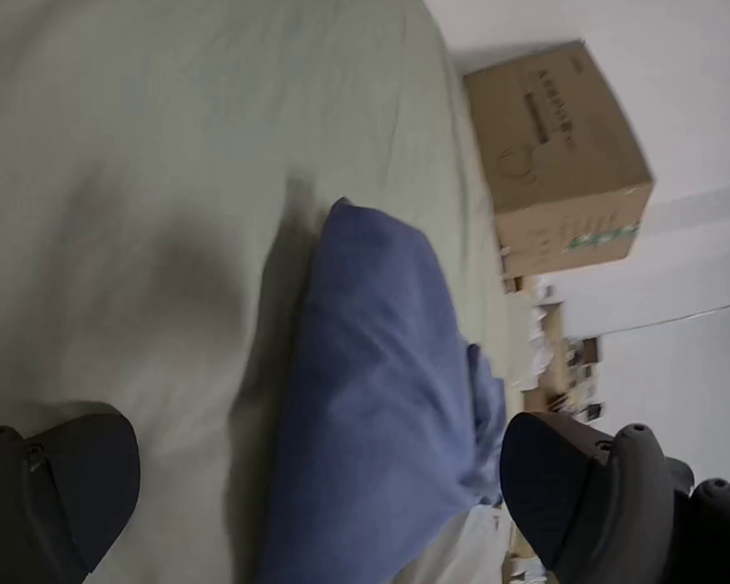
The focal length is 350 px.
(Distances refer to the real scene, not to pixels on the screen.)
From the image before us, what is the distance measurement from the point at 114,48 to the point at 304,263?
0.111 meters

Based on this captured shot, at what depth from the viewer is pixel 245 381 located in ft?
0.371

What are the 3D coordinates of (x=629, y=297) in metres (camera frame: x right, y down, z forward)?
(2.134, 0.098, 2.380)

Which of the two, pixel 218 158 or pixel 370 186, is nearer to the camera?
pixel 218 158

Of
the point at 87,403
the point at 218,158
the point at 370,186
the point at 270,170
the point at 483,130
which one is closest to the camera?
the point at 87,403

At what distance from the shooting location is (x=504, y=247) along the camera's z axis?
1116 mm

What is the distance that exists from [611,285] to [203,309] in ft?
9.617

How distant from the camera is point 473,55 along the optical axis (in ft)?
3.401

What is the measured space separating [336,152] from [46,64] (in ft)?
0.492

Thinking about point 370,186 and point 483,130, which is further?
point 483,130

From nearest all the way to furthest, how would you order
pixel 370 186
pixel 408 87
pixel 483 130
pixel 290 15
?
pixel 290 15, pixel 370 186, pixel 408 87, pixel 483 130

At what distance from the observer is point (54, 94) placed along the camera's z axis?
5.7cm

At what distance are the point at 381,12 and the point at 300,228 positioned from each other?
336 mm

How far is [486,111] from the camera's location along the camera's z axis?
1.043 meters

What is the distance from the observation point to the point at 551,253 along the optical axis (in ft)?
3.744

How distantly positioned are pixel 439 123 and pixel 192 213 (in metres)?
0.447

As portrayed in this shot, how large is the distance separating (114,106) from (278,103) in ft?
0.274

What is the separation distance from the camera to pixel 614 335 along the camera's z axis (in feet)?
8.837

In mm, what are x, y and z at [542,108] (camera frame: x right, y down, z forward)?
(582, -556, 943)

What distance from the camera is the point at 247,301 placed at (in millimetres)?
118

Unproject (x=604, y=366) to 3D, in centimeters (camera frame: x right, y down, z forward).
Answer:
(209.2, 68.7, 264.3)

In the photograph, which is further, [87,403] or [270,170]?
[270,170]

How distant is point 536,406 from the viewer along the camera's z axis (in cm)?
160.7
